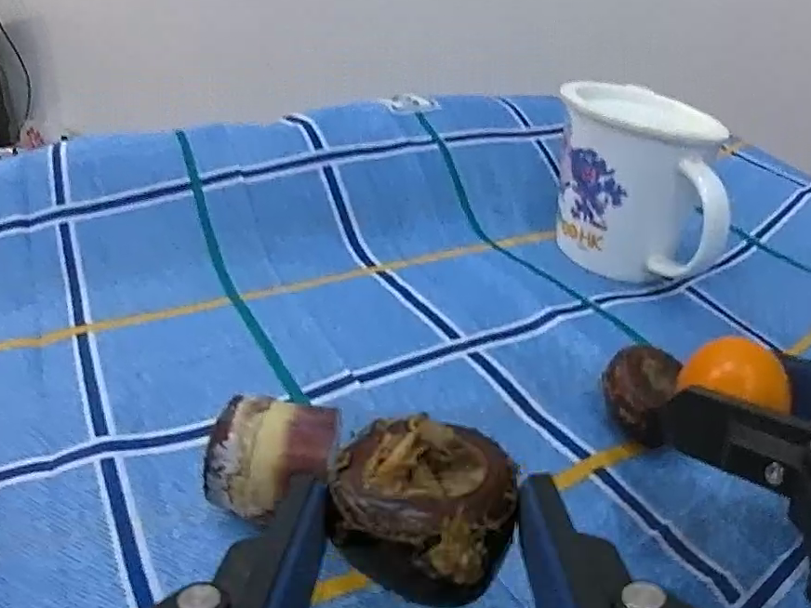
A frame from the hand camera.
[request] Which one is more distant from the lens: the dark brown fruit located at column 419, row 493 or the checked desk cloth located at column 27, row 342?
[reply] checked desk cloth
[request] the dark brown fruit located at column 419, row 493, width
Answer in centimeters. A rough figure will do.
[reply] 4
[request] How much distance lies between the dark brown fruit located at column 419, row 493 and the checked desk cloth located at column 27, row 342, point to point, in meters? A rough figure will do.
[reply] 0.21
